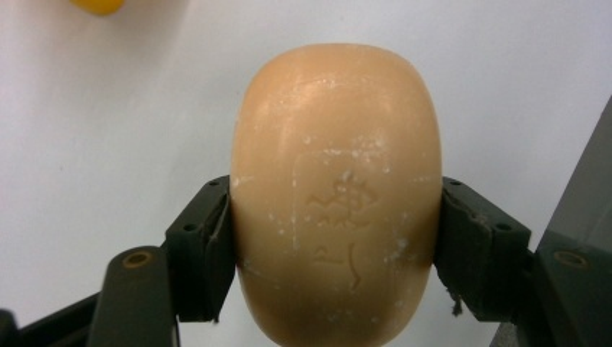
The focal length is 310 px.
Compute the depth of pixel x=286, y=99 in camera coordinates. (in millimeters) About 73 millimeters.
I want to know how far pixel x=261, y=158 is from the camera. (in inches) About 2.9 inches.
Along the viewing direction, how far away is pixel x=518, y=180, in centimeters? About 14.5 centimeters.
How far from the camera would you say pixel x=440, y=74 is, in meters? About 0.142 meters.
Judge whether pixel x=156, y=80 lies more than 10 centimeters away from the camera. Yep.
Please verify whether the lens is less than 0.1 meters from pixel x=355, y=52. Yep.
